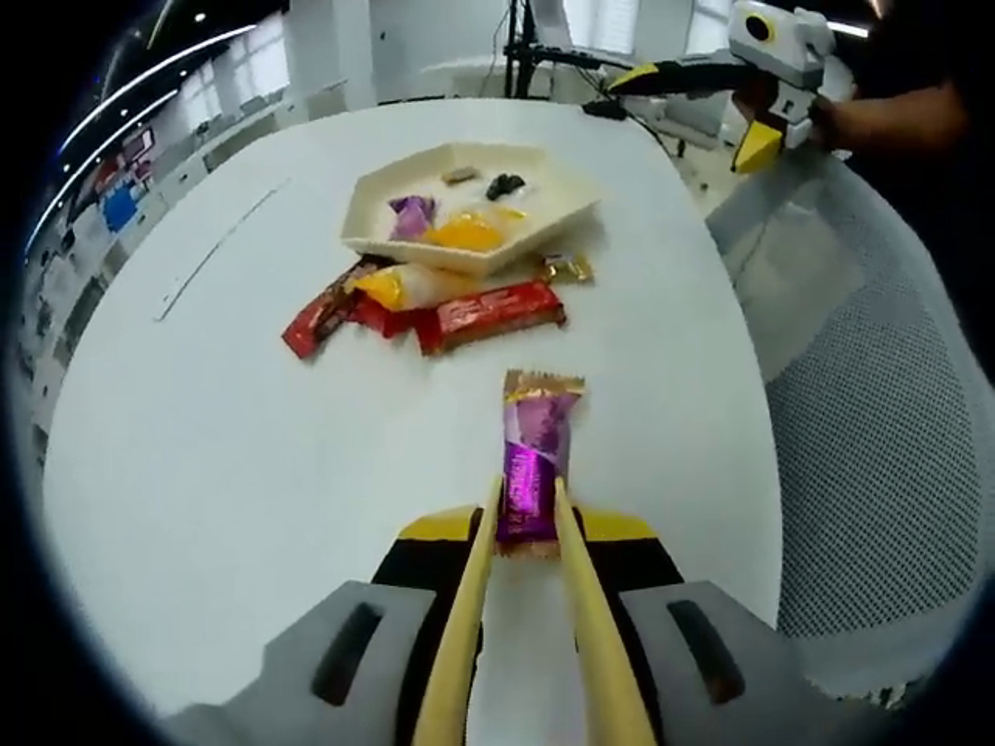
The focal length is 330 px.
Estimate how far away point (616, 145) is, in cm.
40.8
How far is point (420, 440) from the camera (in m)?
0.16
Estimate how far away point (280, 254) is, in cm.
23.8
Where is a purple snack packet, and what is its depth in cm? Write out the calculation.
Pixel: (540, 400)
Edges: (505, 456), (566, 463)
Apparent size = sqrt((566 - 505)^2 + (463 - 456)^2) = 61 px
Real size ≈ 2.8 cm
Distance = focal length * real size / apparent size = 330 * 2.8 / 61 = 15.1 cm
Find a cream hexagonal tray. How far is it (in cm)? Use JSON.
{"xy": [554, 198], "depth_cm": 27.1}
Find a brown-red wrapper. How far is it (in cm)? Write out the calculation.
Pixel: (485, 314)
Edges: (417, 333), (559, 299)
Apparent size = sqrt((559 - 417)^2 + (333 - 299)^2) = 146 px
Real size ≈ 8.6 cm
Distance = focal length * real size / apparent size = 330 * 8.6 / 146 = 19.4 cm
